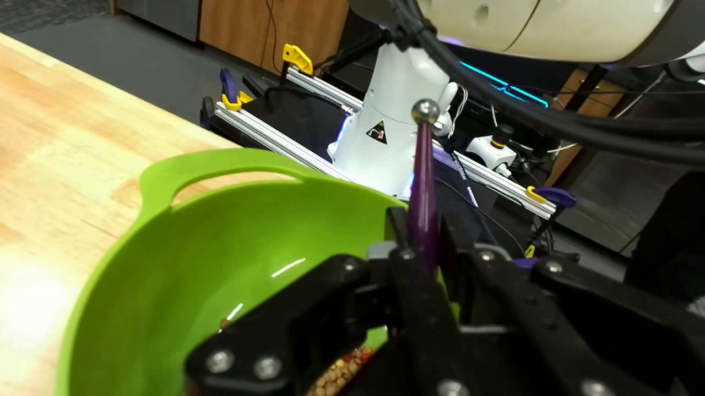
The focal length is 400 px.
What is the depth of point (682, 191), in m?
1.31
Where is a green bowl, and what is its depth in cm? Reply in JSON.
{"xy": [237, 241], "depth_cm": 22.9}
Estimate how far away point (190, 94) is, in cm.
226.5
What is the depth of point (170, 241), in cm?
19.0
